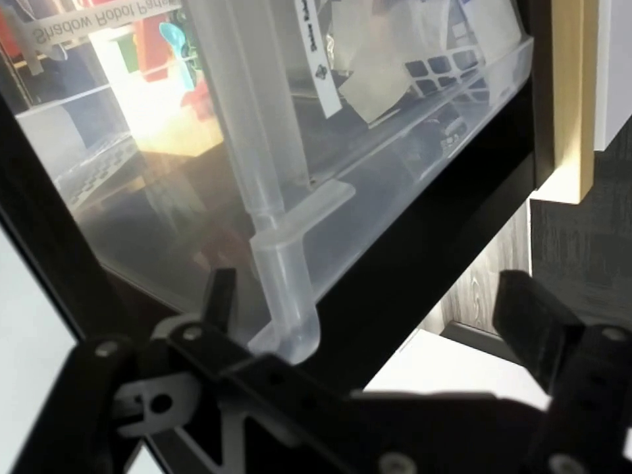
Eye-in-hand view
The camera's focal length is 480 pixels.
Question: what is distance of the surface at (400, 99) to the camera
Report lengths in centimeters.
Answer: Roughly 26.7 centimeters from the viewpoint.

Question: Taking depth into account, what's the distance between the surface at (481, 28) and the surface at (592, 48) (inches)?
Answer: About 5.1 inches, straight-line.

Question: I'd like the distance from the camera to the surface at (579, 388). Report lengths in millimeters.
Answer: Looks like 94 millimeters.

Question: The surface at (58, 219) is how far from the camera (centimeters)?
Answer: Maybe 14.0 centimeters.

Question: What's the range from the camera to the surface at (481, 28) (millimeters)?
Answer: The camera is 324 millimeters from the surface at (481, 28).

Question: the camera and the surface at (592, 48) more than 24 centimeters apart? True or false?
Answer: true

